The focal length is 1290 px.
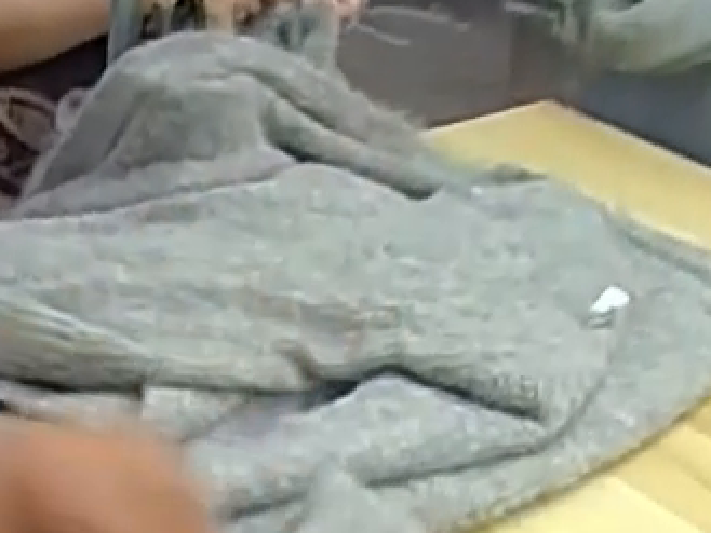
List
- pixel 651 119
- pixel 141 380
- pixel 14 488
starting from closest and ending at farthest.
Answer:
1. pixel 14 488
2. pixel 141 380
3. pixel 651 119

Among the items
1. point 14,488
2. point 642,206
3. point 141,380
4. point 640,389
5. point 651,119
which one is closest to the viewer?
point 14,488

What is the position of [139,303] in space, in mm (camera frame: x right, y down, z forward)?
(-114, 19, 677)

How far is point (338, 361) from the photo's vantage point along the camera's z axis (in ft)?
2.223

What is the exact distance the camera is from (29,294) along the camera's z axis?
2.199 ft

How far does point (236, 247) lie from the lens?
29.97 inches

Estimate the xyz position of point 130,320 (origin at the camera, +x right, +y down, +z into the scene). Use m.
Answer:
(-0.116, 0.028, 0.661)

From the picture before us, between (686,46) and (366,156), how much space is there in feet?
1.440

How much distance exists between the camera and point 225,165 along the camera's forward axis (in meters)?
0.820

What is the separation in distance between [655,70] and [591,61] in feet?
0.316

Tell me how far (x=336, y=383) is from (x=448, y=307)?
0.286ft

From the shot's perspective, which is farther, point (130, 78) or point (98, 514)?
point (130, 78)

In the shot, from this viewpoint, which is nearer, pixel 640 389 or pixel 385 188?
pixel 640 389

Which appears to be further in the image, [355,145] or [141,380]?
[355,145]

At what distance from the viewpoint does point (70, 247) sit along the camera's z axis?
0.741 meters

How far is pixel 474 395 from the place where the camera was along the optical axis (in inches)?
26.34

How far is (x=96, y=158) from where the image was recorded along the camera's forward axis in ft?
2.723

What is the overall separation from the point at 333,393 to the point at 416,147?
0.348m

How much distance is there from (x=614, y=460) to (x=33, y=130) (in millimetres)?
671

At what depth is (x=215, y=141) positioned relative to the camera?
816 mm

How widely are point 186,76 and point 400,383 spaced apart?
258 mm

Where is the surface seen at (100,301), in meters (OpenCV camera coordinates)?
(-0.133, 0.018, 0.668)

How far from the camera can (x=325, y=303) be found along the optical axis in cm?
70.4
